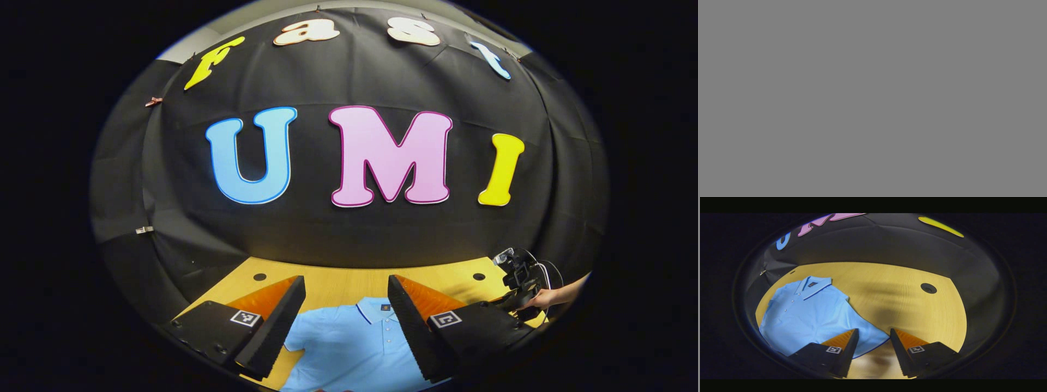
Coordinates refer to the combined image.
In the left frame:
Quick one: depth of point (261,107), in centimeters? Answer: 39.2 centimeters
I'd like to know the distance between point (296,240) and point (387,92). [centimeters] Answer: 60.3 centimeters
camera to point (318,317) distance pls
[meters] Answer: 0.374 meters
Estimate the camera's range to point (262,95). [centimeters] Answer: 37.9 centimeters
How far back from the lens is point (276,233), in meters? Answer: 0.559 meters
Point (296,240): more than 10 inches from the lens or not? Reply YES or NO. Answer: YES
